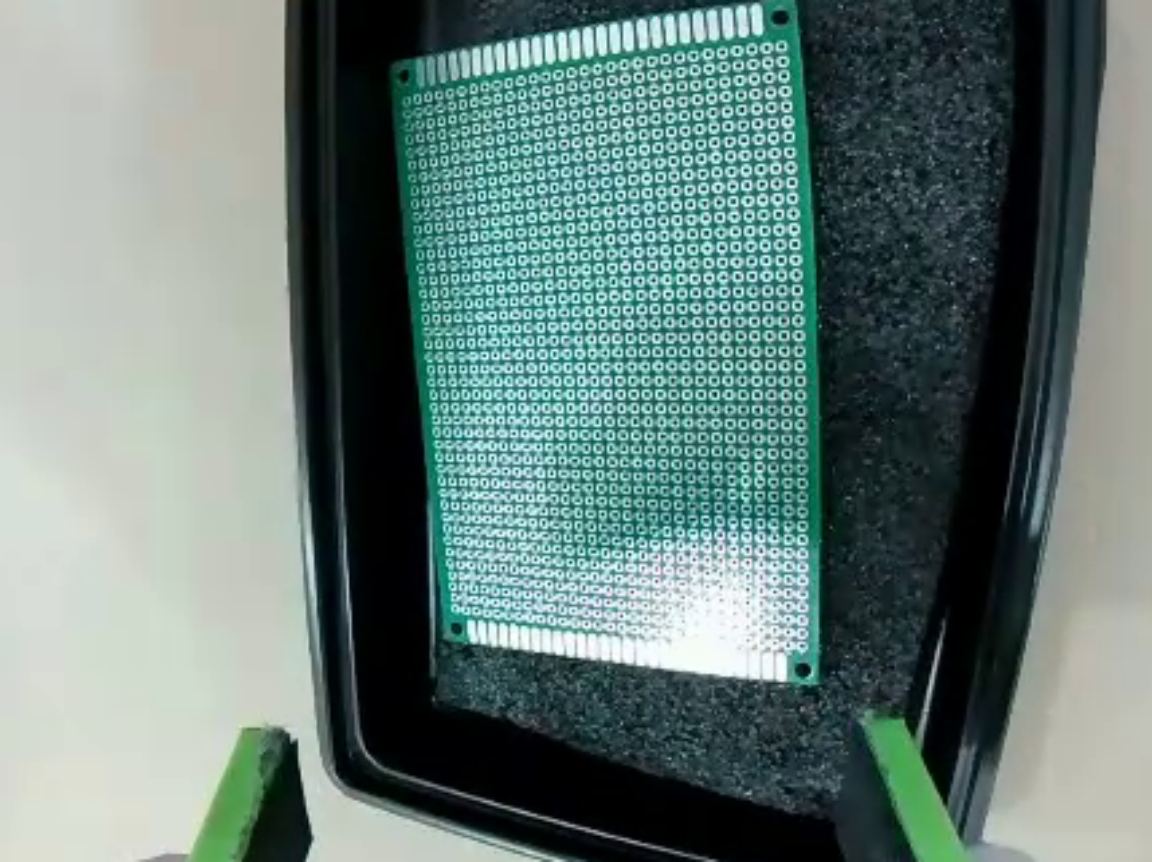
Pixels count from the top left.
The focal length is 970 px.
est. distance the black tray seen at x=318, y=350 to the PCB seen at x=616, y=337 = 56 mm
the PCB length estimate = 121 mm
